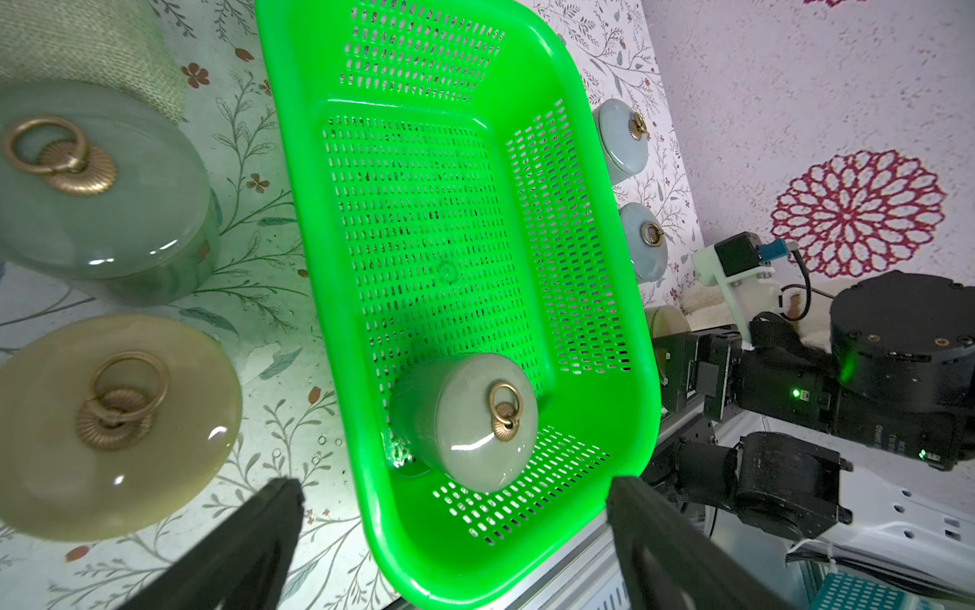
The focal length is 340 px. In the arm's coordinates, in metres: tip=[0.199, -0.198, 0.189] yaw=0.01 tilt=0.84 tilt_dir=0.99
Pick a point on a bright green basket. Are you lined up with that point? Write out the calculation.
Bright green basket: at (465, 244)
Where the gripper would land, going straight down: (375, 445)
Error right in the picture ≈ 0.106 m
Error up in the picture ≈ 0.145 m
Picture right, in the arm's axes = (cos(yaw), sin(yaw)) = (cos(0.01), sin(0.01)) = (1.000, 0.010)
Picture up, in the arm's axes = (-sin(yaw), cos(yaw)) = (-0.010, 1.000)
Move = error right · picture right + error up · picture up = 0.106 · (1.000, 0.010) + 0.145 · (-0.010, 1.000) = (0.105, 0.146) m
New position = tip + move = (0.199, -0.198) + (0.105, 0.146) = (0.304, -0.052) m
Distance to move = √(0.105² + 0.146²) = 0.180 m
Lined up (within 0.02 m)? 0.180 ≥ 0.02, so no
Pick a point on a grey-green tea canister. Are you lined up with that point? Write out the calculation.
Grey-green tea canister: at (106, 200)
Where the gripper would land, going straight down: (375, 445)
Error right in the picture ≈ -0.110 m
Error up in the picture ≈ 0.095 m
Picture right, in the arm's axes = (cos(yaw), sin(yaw)) = (cos(0.01), sin(0.01)) = (1.000, 0.010)
Picture up, in the arm's axes = (-sin(yaw), cos(yaw)) = (-0.010, 1.000)
Move = error right · picture right + error up · picture up = -0.110 · (1.000, 0.010) + 0.095 · (-0.010, 1.000) = (-0.111, 0.094) m
New position = tip + move = (0.199, -0.198) + (-0.111, 0.094) = (0.088, -0.104) m
Distance to move = √((-0.111)² + 0.094²) = 0.145 m
Lined up (within 0.02 m)? 0.145 ≥ 0.02, so no
